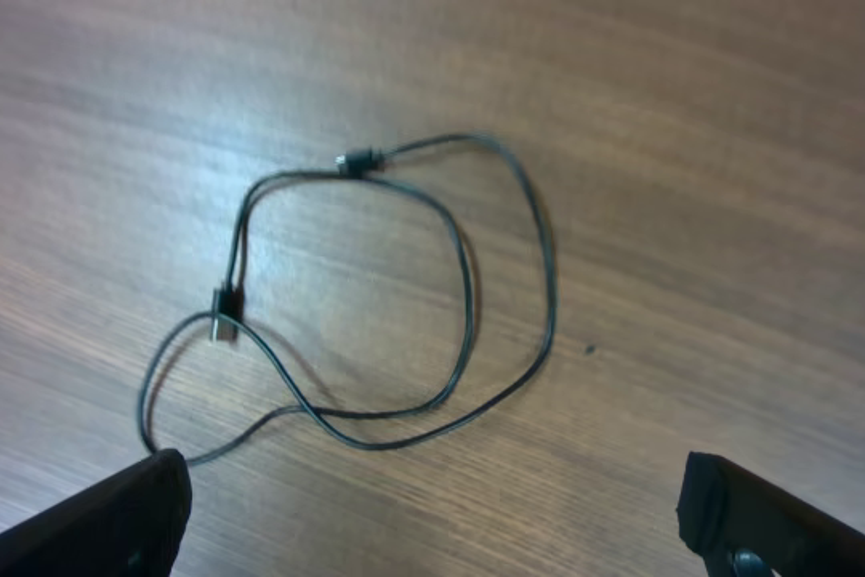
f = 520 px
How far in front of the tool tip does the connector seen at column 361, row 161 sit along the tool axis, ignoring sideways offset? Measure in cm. 21.9 cm.
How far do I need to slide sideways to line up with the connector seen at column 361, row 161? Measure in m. Left: 0.047 m.
